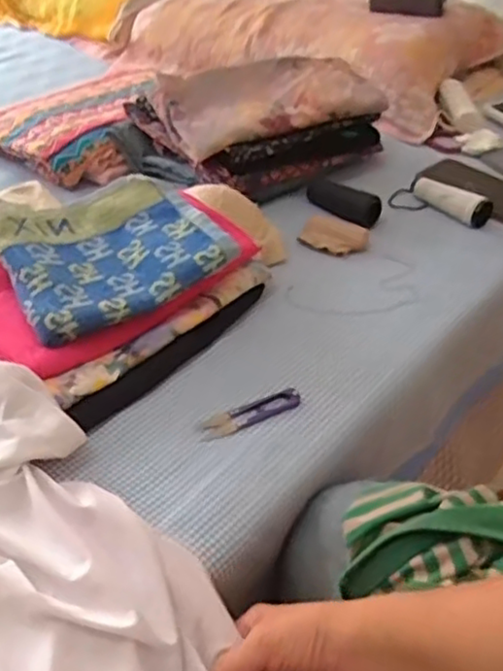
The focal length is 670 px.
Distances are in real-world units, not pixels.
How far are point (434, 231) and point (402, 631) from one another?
1.857 feet

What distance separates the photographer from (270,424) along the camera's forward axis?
0.602 m

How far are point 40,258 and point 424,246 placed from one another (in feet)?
1.499

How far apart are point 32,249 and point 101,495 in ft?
0.903

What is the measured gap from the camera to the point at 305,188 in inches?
36.31

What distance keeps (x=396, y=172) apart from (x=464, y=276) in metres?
0.302

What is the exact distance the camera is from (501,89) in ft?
3.980

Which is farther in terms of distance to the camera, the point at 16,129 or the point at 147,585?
the point at 16,129

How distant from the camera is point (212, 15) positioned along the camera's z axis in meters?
1.259

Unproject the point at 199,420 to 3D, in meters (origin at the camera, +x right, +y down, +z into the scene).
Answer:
(-0.046, 0.075, 0.588)

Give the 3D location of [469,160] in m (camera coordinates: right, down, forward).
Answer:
(0.324, -0.260, 1.002)

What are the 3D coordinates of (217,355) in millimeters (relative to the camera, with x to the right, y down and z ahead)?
(-33, 20, 653)

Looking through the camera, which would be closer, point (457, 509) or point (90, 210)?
point (457, 509)

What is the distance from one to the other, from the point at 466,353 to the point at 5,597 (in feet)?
1.763

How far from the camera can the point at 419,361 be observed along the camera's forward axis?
69.9cm

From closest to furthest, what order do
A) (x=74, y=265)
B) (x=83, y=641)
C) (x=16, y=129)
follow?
1. (x=83, y=641)
2. (x=74, y=265)
3. (x=16, y=129)

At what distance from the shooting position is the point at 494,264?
80.7 cm

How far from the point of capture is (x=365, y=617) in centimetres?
42.3

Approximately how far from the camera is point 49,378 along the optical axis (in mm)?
583

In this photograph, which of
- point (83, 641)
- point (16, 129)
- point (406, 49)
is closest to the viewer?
point (83, 641)

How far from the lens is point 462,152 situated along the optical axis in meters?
1.037

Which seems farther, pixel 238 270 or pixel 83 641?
pixel 238 270

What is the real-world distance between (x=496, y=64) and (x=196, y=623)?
45.93 inches
